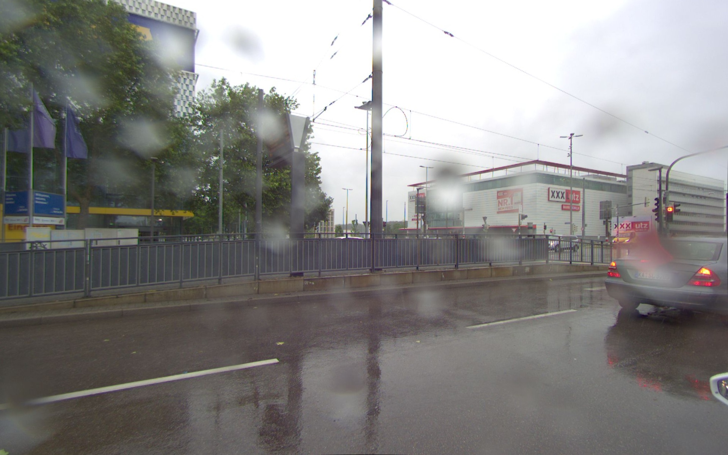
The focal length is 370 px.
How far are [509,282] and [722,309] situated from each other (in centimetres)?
508

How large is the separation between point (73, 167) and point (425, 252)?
37.1 metres

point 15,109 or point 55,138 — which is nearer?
point 15,109

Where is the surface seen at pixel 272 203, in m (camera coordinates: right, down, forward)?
(-8.88, -2.41, 35.32)

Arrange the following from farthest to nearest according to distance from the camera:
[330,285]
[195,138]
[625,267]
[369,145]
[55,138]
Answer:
[195,138] → [55,138] → [369,145] → [330,285] → [625,267]

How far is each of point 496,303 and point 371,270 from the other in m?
4.76

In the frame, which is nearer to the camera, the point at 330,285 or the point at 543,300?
the point at 330,285

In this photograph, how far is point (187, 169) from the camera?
1268 inches

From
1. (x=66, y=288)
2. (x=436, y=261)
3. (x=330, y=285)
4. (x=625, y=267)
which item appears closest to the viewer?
(x=66, y=288)

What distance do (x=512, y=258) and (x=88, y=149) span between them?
37.4 metres

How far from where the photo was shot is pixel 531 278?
11.6m

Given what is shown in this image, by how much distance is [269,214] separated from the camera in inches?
1488

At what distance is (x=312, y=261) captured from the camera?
8.44 metres

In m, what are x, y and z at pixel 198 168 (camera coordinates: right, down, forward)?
(-16.30, -5.74, 36.17)

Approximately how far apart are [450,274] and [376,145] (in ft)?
13.1

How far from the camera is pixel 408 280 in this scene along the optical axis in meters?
9.69

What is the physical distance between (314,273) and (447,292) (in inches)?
151

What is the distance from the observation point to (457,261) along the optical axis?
10.8m

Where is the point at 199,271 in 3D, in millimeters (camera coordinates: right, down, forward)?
(-3242, 775, 7248)

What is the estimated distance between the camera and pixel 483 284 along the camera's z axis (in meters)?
10.3

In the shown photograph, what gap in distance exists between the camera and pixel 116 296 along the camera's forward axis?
253 inches

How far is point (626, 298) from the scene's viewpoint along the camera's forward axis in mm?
6837

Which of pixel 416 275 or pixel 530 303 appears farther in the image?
pixel 530 303
